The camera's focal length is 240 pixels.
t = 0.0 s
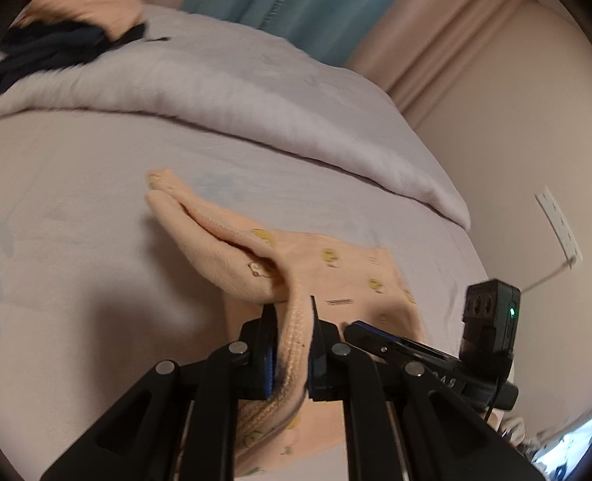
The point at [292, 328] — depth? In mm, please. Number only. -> 88
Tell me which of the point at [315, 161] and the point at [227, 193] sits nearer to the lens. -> point at [227, 193]
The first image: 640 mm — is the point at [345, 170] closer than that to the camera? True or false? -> true
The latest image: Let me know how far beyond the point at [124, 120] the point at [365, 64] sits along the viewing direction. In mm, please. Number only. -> 628
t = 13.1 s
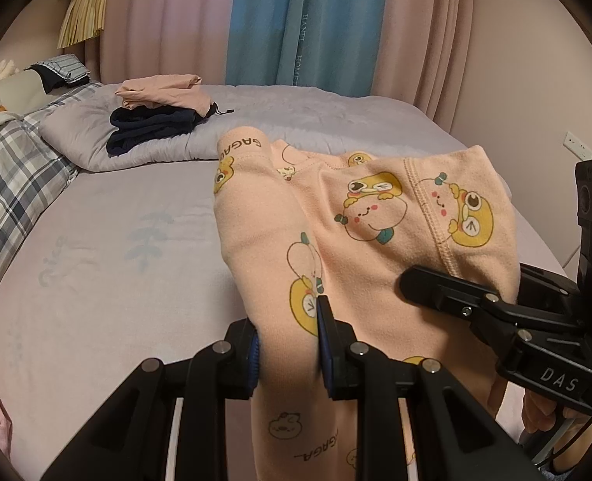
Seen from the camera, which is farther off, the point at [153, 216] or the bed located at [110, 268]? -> point at [153, 216]
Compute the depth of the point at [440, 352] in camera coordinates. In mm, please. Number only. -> 123
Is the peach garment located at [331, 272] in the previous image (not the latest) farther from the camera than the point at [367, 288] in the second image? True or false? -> true
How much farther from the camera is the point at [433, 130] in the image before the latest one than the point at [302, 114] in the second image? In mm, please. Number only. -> 377
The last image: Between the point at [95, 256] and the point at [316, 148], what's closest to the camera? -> point at [95, 256]
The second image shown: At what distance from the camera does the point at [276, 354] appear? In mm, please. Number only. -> 84
